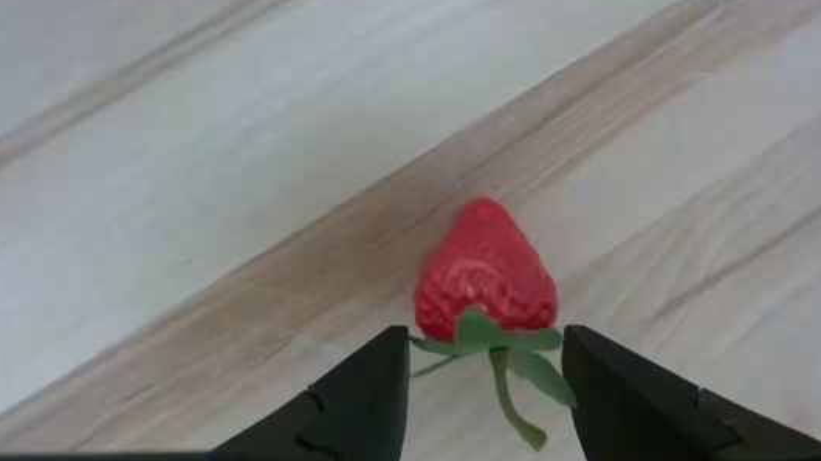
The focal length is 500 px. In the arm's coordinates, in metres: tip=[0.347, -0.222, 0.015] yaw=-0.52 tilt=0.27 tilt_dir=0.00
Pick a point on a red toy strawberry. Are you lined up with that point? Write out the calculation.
Red toy strawberry: pixel (480, 271)
Spot straight below the gripper: (490, 352)
Error right in the image: about -0.003 m
Error up in the image: about 0.019 m
Image right, in the arm's axes = (cos(yaw), sin(yaw)) = (cos(-0.52), sin(-0.52)) = (0.868, -0.497)
Image up, in the arm's axes = (-sin(yaw), cos(yaw)) = (0.497, 0.868)
Move = error right * image right + error up * image up = -0.003 * (0.868, -0.497) + 0.019 * (0.497, 0.868) = (0.007, 0.018) m
Goal = tip + move = (0.347, -0.222) + (0.007, 0.018) = (0.354, -0.204) m
Length of the move = sqrt(0.007^2 + 0.018^2) = 0.019 m
Lined up (within 0.02 m)? 0.019 < 0.02, so yes
